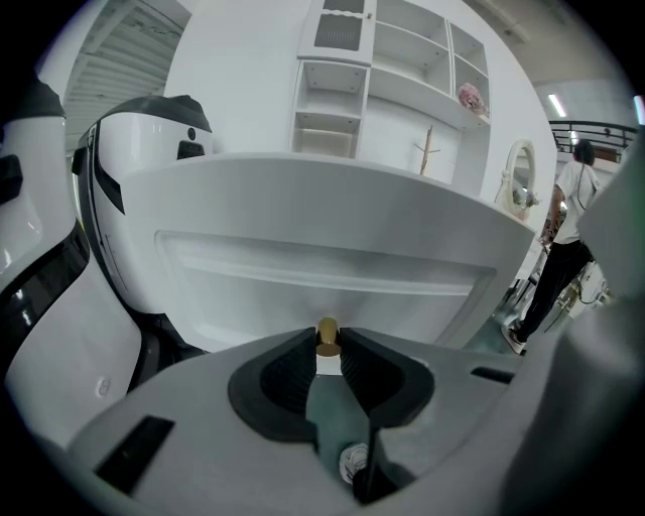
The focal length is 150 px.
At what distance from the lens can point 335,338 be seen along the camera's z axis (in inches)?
4.37

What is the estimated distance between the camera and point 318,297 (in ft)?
0.40

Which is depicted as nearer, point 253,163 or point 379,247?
point 253,163

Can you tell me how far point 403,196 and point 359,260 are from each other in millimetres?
58

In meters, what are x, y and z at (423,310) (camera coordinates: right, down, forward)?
(0.100, 0.056, 0.133)

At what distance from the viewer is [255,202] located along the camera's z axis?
0.309 feet

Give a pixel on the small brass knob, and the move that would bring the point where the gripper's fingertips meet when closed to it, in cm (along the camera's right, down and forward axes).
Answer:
[328, 336], offset (-0.6, 1.0, 0.2)

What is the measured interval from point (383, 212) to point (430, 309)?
11.5 cm

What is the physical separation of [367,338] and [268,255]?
91mm

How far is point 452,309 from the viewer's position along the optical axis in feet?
0.44

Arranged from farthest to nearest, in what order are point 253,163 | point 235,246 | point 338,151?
point 338,151 → point 235,246 → point 253,163

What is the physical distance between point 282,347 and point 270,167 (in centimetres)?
10.9

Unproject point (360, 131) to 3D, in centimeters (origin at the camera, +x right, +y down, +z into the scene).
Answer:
(13.7, -48.6, 48.4)

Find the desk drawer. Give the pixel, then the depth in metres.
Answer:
(324, 273), 0.116 metres

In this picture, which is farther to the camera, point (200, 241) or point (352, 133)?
point (352, 133)

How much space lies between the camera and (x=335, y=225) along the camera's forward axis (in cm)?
10.2

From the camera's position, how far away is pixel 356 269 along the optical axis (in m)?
0.12

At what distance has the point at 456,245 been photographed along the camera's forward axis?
0.366 feet

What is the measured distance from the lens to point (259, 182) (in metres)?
0.09
